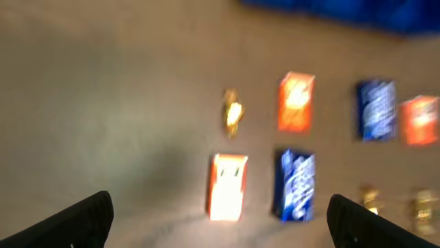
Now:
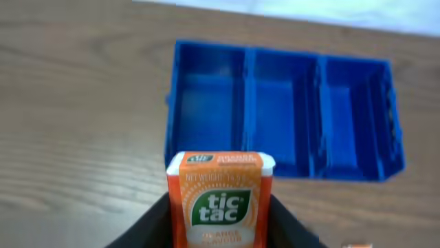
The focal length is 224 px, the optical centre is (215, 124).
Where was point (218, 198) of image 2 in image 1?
moved
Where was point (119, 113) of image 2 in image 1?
out of view
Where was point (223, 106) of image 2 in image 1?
out of view
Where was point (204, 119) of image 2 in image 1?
out of view
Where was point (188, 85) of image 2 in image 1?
out of view
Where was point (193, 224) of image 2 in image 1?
moved
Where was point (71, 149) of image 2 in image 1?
out of view
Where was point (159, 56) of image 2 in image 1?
out of view
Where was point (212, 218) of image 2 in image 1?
moved
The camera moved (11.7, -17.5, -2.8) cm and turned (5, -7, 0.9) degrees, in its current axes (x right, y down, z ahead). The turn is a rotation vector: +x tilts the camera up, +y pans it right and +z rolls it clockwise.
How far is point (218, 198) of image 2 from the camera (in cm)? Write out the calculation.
Same point in image 1: it moved, so can't triangulate
Depth ≈ 7.2 cm
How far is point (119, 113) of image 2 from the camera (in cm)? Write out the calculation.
Same point in image 1: out of view, so can't triangulate
Depth ≈ 33.6 cm
